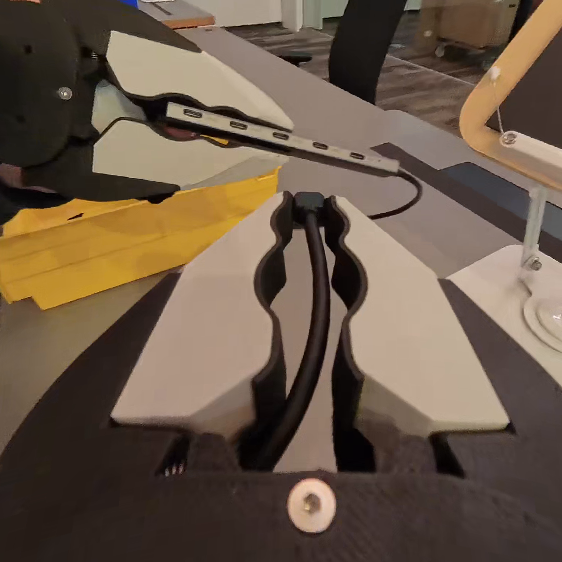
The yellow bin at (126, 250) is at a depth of 42 cm.
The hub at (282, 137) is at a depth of 19 cm.
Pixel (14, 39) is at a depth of 17 cm.
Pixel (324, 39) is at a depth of 440 cm.
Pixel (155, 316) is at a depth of 9 cm.
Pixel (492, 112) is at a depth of 33 cm.
